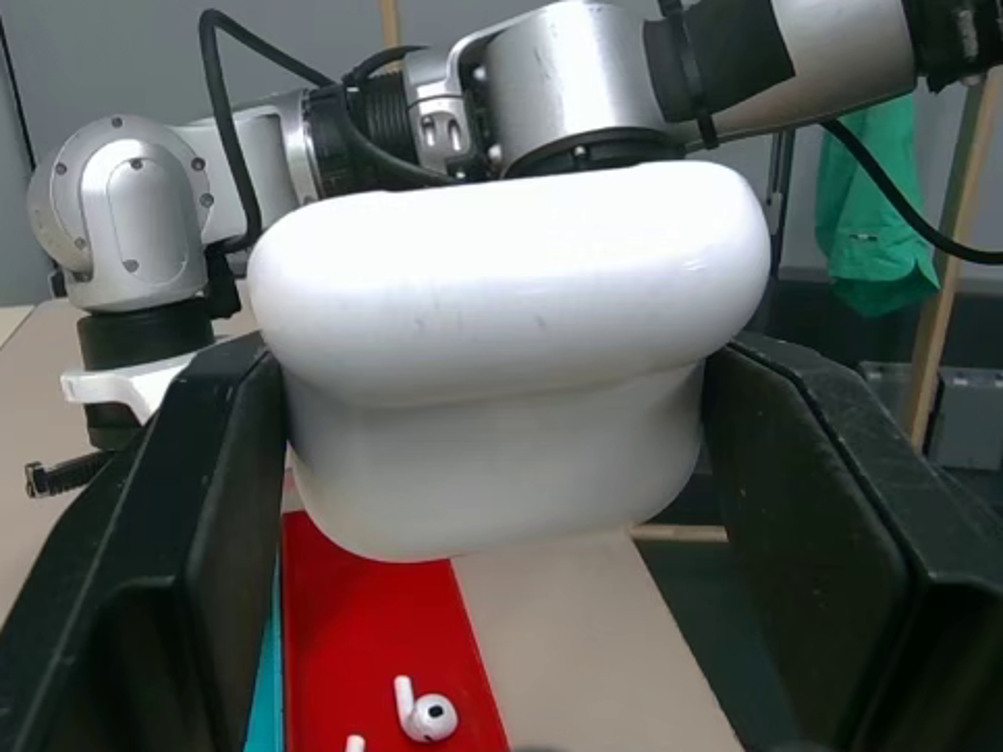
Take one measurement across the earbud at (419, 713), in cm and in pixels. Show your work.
Real span ≈ 2.3 cm
Opposite edges: (395, 700), (453, 732)
Span in the image = √((453 − 395)² + (732 − 700)²) = 66 px
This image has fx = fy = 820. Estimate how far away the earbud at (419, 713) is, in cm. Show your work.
Depth = focal length × real span ÷ span in the image = 820 × 2.3 ÷ 66 = 28.6 cm
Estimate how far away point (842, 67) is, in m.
0.28
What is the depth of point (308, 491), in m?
0.10
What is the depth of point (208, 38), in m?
0.32
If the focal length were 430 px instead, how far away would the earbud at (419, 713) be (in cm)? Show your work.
Depth = focal length × real span ÷ span in the image = 430 × 2.3 ÷ 66 = 15.0 cm
